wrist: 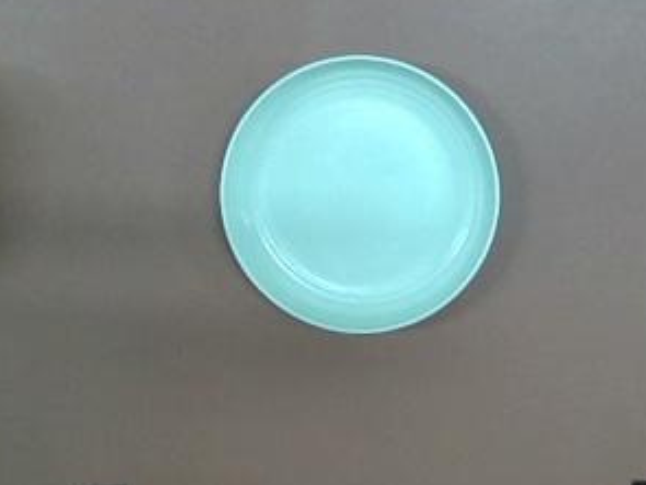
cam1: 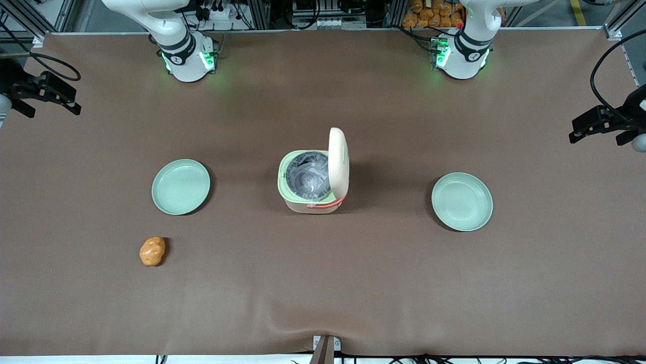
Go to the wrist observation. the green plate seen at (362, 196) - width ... 0.199 m.
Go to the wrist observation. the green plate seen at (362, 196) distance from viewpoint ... 0.614 m.
